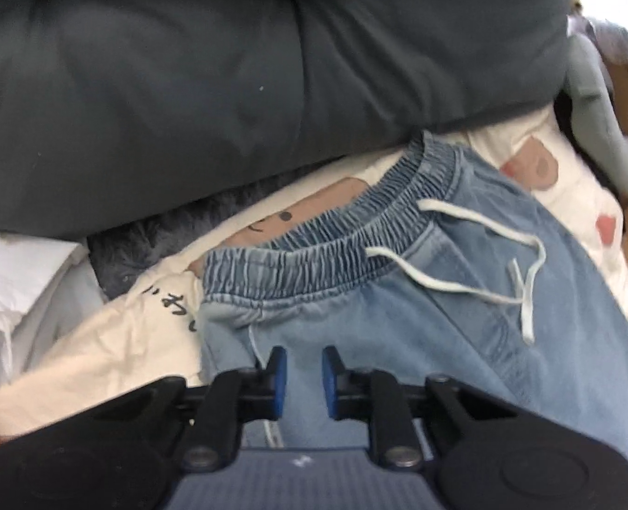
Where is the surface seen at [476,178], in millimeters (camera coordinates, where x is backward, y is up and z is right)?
(-356, 88, 186)

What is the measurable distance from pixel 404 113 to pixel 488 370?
0.830 feet

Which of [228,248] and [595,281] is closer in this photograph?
[228,248]

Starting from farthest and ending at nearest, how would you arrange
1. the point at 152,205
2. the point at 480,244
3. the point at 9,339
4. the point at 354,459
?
the point at 480,244 → the point at 152,205 → the point at 9,339 → the point at 354,459

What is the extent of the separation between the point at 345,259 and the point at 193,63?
0.626 ft

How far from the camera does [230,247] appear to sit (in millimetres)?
254

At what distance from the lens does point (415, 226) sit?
12.07 inches

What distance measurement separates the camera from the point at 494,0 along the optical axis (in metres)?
0.227

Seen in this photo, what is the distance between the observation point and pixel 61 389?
0.192m

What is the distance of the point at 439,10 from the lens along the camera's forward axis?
0.757ft

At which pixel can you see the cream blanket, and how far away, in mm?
(119, 340), 230 mm

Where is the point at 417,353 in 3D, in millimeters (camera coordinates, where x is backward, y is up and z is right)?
(-273, -83, 88)

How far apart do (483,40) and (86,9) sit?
337 millimetres

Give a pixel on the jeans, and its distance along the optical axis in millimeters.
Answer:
(398, 298), 291 millimeters

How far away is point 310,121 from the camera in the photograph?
27.3cm

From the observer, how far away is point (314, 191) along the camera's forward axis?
0.347m

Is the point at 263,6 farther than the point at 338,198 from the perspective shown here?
No

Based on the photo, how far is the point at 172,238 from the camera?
0.295m

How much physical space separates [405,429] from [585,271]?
1.449 feet
